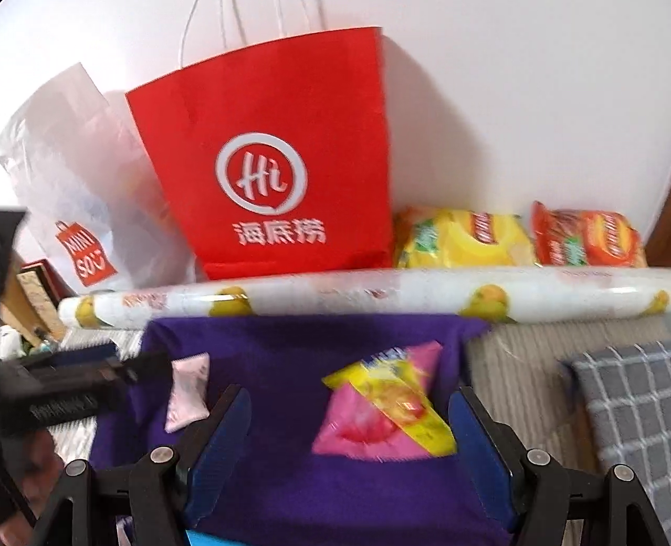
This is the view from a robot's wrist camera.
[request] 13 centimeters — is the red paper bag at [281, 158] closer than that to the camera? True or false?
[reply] False.
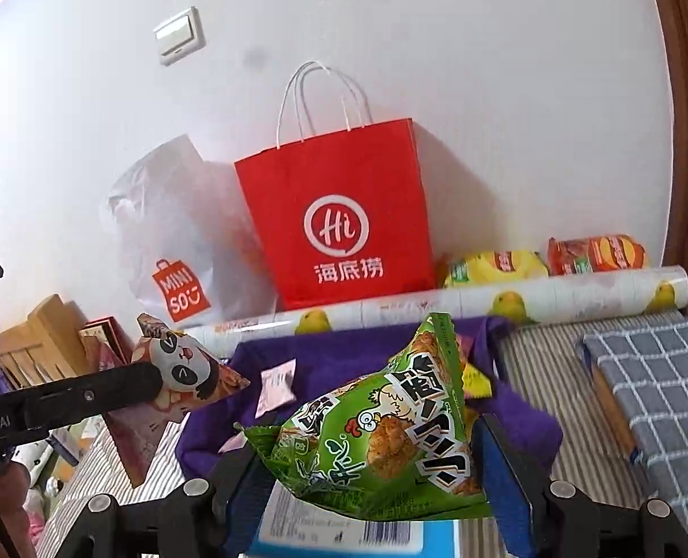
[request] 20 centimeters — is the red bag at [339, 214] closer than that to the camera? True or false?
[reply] False.
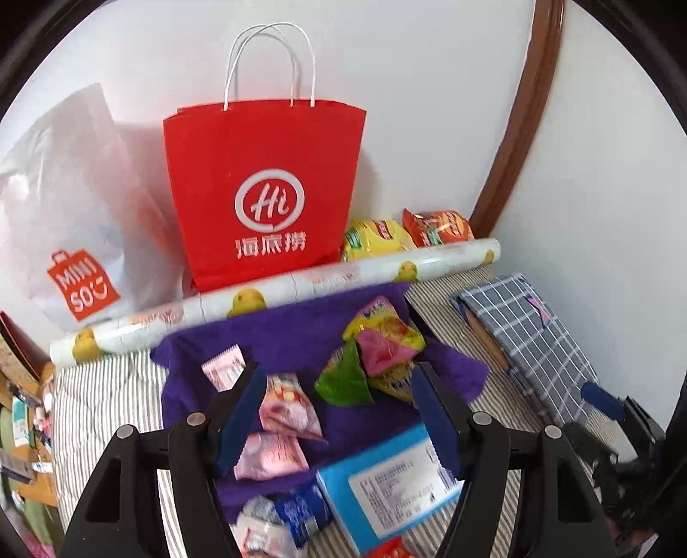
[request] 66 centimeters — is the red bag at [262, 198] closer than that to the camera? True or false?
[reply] True.
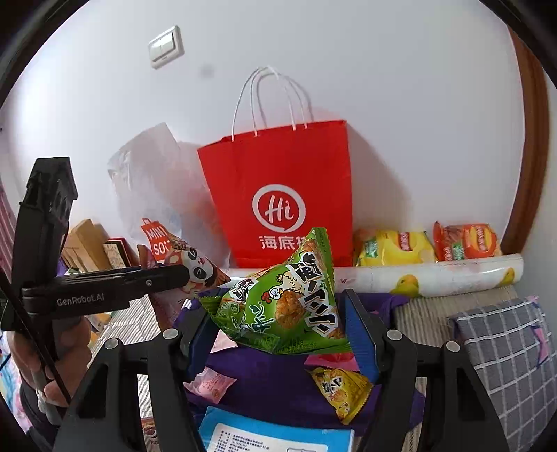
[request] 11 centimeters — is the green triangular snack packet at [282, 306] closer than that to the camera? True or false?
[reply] True.
